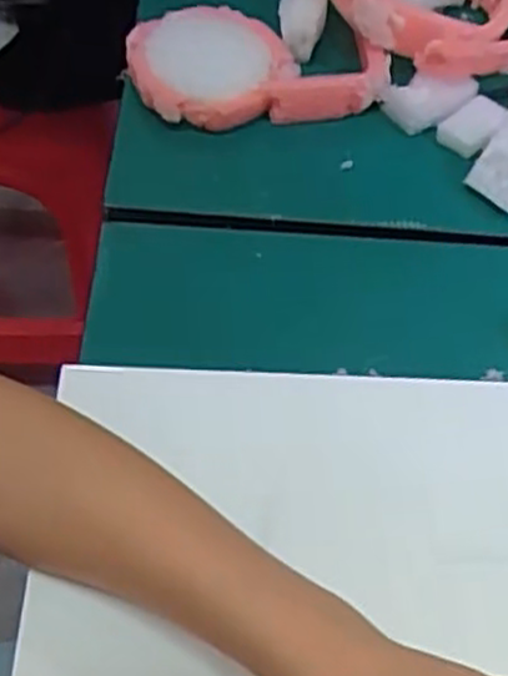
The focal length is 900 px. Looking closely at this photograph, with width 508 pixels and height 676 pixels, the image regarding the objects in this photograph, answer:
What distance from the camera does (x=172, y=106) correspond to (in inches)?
20.62

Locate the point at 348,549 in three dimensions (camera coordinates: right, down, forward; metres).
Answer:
(0.044, 0.098, 0.418)

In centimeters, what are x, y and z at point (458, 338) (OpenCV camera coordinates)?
(12.9, 0.0, 56.0)

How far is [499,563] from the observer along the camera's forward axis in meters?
0.398

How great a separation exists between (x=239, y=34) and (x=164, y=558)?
36.2 centimetres

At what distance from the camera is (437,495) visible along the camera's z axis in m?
0.412

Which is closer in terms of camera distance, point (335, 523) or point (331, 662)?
point (331, 662)

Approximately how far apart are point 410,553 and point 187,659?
0.380 feet

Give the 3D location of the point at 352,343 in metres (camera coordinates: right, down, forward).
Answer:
(0.064, 0.003, 0.580)

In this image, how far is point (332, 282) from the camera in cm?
54.5

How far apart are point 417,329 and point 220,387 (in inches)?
6.88

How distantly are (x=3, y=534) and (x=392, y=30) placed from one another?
0.376 meters

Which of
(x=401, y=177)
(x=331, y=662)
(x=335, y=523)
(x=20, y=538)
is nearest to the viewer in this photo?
(x=331, y=662)

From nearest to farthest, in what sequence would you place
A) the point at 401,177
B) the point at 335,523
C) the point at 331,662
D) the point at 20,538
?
1. the point at 331,662
2. the point at 20,538
3. the point at 335,523
4. the point at 401,177

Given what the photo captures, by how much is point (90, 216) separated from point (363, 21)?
0.509m

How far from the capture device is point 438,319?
21.74 inches

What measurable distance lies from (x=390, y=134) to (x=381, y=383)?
0.629ft

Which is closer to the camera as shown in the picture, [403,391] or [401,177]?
[403,391]

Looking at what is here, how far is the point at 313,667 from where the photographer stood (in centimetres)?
28.5

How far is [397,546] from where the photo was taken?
412 mm

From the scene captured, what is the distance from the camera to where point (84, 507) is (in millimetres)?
334

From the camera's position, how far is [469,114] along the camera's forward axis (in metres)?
0.545

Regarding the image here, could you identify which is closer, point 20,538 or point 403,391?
point 20,538
